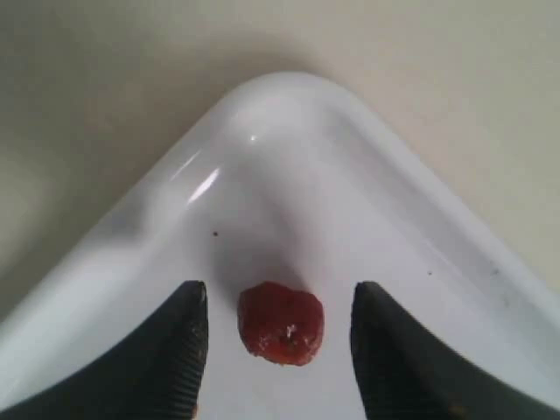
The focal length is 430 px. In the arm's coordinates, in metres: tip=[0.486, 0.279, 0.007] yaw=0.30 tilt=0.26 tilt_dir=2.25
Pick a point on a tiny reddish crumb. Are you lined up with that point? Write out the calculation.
Tiny reddish crumb: pixel (281, 319)
Where the gripper would land: (279, 296)
Gap right in the picture ≈ 0.001 m
Gap up in the picture ≈ -0.007 m
Picture right, in the arm's axes = (cos(yaw), sin(yaw)) = (cos(0.30), sin(0.30)) = (0.955, 0.296)
Picture up, in the arm's axes = (-sin(yaw), cos(yaw)) = (-0.296, 0.955)
Move = gap right × picture right + gap up × picture up = 0.001 × (0.955, 0.296) + (-0.007) × (-0.296, 0.955) = (0.003, -0.006) m
Target = tip + move = (0.486, 0.279) + (0.003, -0.006) = (0.489, 0.273) m
Length of the move = √(0.003² + (-0.006)²) = 0.007 m
Lined up (within 0.02 m)? 0.007 < 0.02, so yes
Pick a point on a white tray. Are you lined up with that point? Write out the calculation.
White tray: pixel (311, 194)
Where the gripper would land: (279, 296)
Gap right in the picture ≈ 0.009 m
Gap up in the picture ≈ 0.029 m
Picture right, in the arm's axes = (cos(yaw), sin(yaw)) = (cos(0.30), sin(0.30)) = (0.955, 0.296)
Picture up, in the arm's axes = (-sin(yaw), cos(yaw)) = (-0.296, 0.955)
Move = gap right × picture right + gap up × picture up = 0.009 × (0.955, 0.296) + 0.029 × (-0.296, 0.955) = (0.000, 0.030) m
Target = tip + move = (0.486, 0.279) + (0.000, 0.030) = (0.486, 0.309) m
Length of the move = √(0.000² + 0.030²) = 0.030 m
Lined up (within 0.02 m)? 0.030 ≥ 0.02, so no
